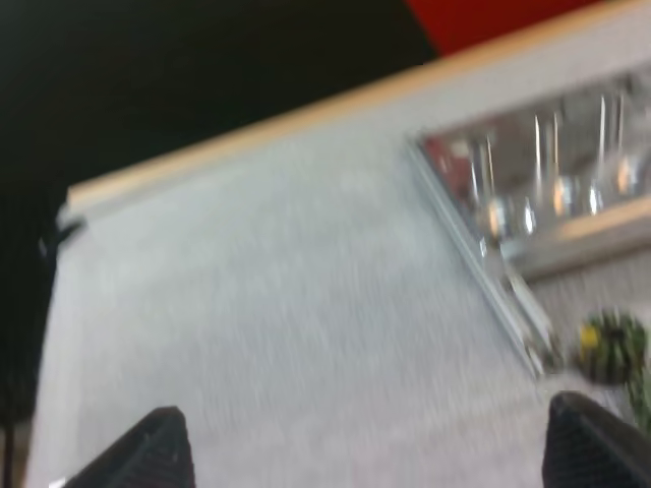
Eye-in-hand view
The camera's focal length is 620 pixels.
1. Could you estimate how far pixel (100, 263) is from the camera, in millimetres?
It's 665 mm away.
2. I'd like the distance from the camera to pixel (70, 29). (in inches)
The depth is 38.7 in.
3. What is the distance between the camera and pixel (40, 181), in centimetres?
Around 113.7 cm.
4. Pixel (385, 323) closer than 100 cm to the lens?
Yes.
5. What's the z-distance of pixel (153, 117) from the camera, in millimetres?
It's 1103 mm away.
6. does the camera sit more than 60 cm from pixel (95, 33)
Yes.
